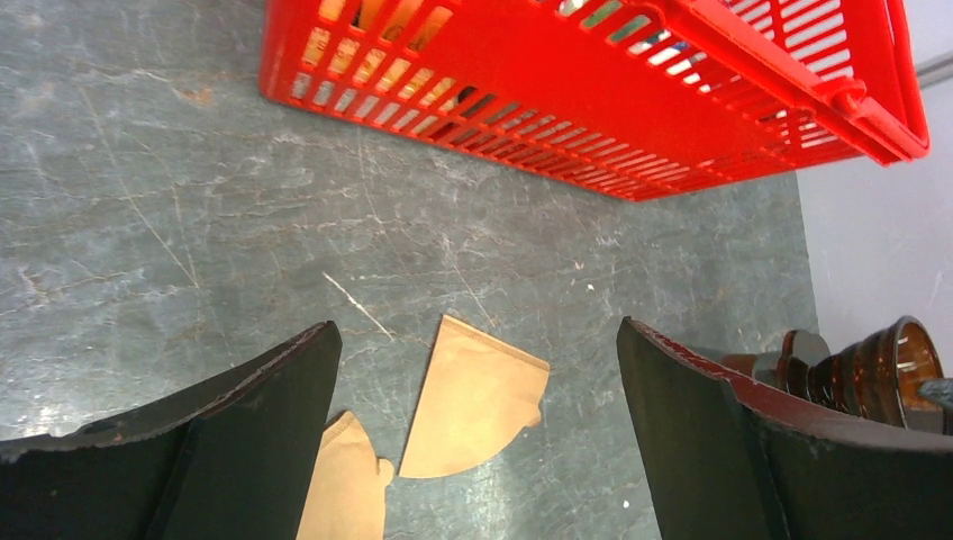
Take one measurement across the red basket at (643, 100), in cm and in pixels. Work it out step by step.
Real size ≈ 45.7 cm
Opposite edges: (273, 100), (919, 100)
Size in the image = 919 − 273 = 646 px
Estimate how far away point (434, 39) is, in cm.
24.2
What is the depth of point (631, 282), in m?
0.508
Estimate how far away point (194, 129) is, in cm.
29.9
